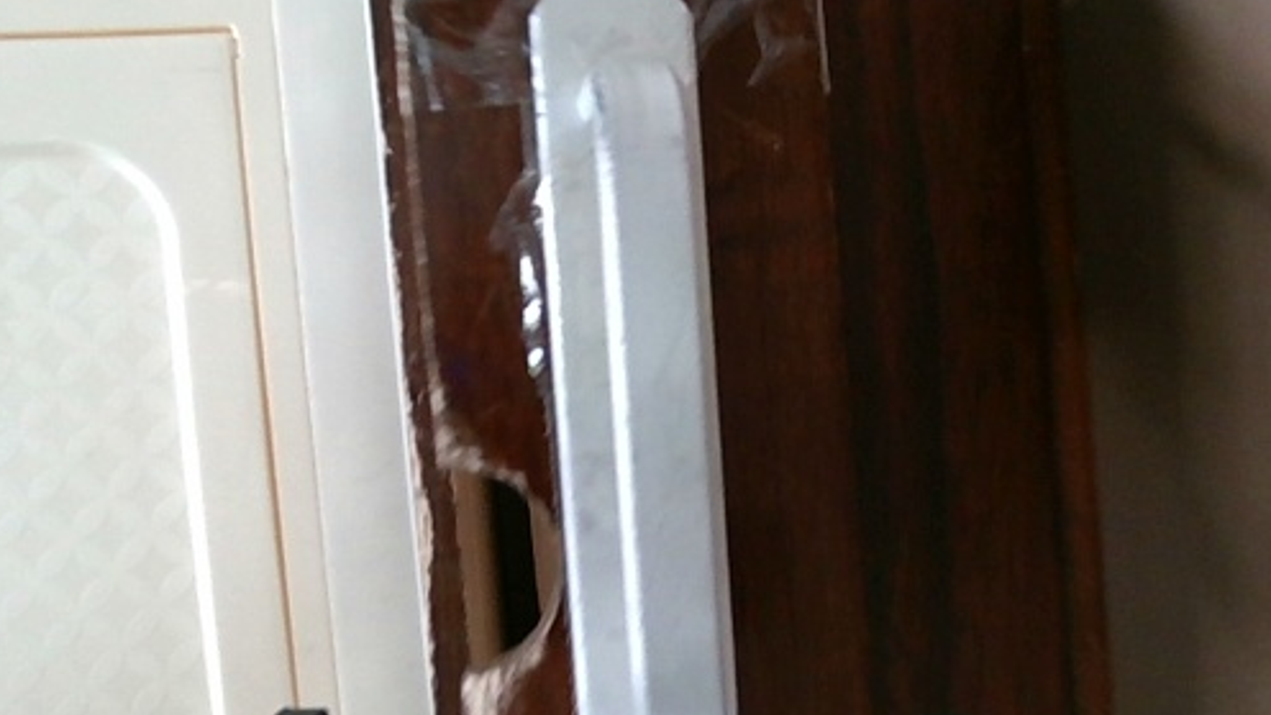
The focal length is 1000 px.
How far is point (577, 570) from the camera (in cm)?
16.4
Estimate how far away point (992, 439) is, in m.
0.31
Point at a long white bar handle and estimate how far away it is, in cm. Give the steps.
Pixel: (634, 475)
Endpoints: (558, 470), (720, 460)
Size in the image = sqrt((720 - 558)^2 + (470 - 460)^2) = 162 px
Physical size: about 2.7 cm
Depth = focal length * physical size / size in the image = 1000 * 2.7 / 162 = 16.7 cm
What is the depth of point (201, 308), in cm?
28.7
